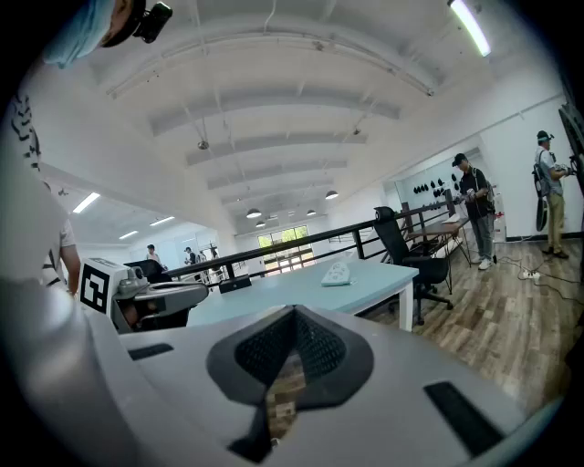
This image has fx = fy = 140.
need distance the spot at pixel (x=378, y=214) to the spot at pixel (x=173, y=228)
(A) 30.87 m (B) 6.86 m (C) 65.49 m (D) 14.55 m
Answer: B
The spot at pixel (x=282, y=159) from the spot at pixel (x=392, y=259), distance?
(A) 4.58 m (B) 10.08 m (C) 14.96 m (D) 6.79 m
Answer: A
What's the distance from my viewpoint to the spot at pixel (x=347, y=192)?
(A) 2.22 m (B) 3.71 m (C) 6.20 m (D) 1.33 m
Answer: C
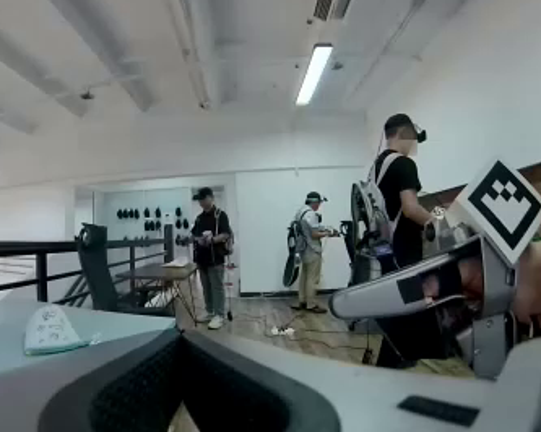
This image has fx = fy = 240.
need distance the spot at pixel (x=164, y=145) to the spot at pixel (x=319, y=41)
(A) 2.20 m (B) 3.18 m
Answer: B
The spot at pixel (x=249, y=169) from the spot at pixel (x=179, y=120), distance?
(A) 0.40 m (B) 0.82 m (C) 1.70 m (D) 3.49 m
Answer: C
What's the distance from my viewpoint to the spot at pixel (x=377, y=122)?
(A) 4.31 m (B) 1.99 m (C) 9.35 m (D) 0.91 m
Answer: A
